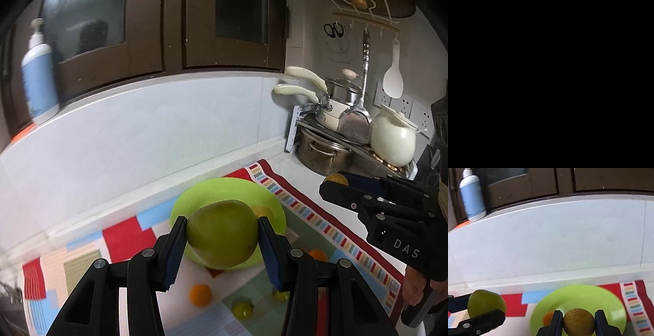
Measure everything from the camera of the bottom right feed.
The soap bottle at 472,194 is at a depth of 0.356 meters.
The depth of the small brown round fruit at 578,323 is 0.099 meters.
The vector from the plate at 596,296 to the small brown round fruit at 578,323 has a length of 0.282 meters.
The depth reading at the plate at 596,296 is 0.357 meters.
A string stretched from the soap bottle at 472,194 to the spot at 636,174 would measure 0.454 meters.
